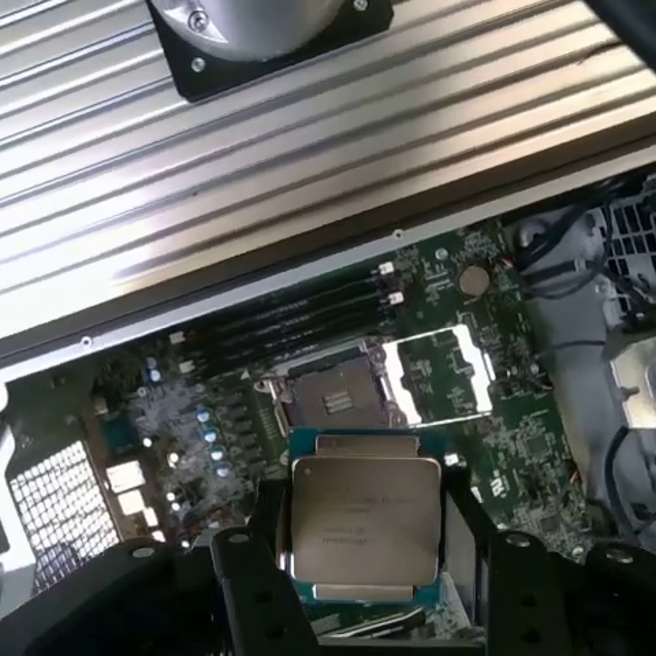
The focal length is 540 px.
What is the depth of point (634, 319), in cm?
32.3
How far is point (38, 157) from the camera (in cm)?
39.2
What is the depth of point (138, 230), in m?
0.395
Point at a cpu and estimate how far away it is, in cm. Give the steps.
Position in the image: (364, 526)
Edges: (361, 433), (361, 602)
Span in the image = 602 - 433 = 169 px
Physical span ~ 4.8 cm
Distance = focal length * physical span / span in the image = 540 * 4.8 / 169 = 15.3 cm
